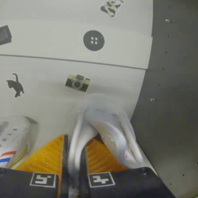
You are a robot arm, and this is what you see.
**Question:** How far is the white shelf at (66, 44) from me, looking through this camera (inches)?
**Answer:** 8.5

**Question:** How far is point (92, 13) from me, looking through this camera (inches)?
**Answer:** 8.0

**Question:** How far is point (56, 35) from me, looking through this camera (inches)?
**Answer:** 8.1

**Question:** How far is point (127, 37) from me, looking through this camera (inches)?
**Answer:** 9.2

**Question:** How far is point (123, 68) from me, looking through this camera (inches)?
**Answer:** 10.1

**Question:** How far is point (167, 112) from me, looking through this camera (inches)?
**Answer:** 8.2

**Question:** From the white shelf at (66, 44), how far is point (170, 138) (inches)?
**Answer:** 9.6

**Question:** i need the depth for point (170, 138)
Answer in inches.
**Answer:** 7.4

